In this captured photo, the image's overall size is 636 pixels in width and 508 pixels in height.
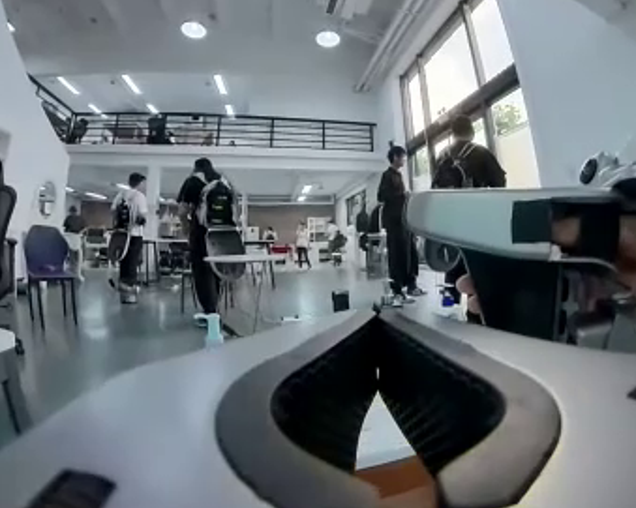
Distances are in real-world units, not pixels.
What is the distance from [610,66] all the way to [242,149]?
622.9 cm

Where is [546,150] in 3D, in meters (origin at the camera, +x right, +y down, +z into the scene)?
(2.168, -0.873, 2.026)

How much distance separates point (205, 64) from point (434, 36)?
5246mm

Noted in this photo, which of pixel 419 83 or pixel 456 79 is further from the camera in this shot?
pixel 419 83

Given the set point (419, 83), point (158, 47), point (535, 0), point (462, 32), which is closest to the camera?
point (535, 0)

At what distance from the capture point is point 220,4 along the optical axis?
4.635m

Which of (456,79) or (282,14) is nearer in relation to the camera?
(456,79)

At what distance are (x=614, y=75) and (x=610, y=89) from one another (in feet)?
0.373

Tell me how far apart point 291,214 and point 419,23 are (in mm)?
5376

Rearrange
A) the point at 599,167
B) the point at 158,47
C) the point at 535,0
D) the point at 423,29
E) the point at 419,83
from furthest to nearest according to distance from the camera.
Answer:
1. the point at 158,47
2. the point at 419,83
3. the point at 423,29
4. the point at 535,0
5. the point at 599,167

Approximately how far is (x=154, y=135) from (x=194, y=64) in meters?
1.916

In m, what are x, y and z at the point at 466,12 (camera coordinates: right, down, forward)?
(2.179, -3.605, 2.866)

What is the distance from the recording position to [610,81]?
3.915 feet

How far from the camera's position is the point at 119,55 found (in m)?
5.247

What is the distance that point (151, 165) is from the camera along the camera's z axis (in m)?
5.675

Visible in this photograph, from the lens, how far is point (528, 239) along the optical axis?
0.100 meters

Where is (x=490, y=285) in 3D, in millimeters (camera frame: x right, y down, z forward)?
(85, 20, 130)

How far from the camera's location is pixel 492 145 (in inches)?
120.28

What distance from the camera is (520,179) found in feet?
9.008

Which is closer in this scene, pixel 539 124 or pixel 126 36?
pixel 539 124

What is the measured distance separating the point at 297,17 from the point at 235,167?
142.92 inches

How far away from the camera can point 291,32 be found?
17.453 ft

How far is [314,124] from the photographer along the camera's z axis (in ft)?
20.549
